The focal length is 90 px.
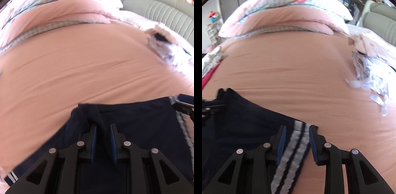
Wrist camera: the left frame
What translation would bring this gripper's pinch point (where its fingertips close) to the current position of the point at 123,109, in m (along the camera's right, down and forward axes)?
(0.035, -0.019, 0.020)

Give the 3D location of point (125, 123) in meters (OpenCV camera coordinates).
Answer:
(0.045, 0.042, 0.135)

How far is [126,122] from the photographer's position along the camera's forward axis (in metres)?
0.136

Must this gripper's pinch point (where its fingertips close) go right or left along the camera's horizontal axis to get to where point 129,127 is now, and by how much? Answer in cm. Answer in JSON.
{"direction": "right", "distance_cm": 4.3}

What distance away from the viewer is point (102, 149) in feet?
0.368

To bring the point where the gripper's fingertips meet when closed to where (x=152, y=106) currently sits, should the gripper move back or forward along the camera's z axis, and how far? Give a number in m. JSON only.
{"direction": "forward", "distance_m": 0.029}

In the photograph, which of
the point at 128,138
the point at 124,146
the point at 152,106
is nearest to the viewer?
the point at 124,146

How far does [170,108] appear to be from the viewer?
162 millimetres

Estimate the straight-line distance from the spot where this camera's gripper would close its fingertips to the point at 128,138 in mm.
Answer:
46

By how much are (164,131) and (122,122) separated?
3.60 inches

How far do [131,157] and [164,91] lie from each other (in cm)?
23.4

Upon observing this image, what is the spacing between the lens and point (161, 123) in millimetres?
139

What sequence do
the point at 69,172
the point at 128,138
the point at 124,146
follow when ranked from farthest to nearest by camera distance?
the point at 128,138 > the point at 124,146 > the point at 69,172

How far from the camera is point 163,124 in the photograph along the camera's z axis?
0.139 m

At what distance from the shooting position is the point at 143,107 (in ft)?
0.510

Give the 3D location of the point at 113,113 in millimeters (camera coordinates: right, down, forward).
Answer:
(26, 26, 144)

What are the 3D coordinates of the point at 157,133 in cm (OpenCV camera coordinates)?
(10.7, 6.4, 12.9)

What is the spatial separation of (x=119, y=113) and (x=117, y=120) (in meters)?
0.013

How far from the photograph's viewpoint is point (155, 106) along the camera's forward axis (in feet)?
0.524

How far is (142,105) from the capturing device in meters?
0.158

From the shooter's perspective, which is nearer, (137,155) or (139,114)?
(137,155)

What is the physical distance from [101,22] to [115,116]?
23.21 inches

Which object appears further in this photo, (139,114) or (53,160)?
(139,114)

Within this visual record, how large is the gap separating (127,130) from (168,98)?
0.479ft

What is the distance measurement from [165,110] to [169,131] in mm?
48

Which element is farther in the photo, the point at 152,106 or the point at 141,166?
the point at 152,106

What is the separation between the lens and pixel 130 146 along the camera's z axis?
0.058 meters
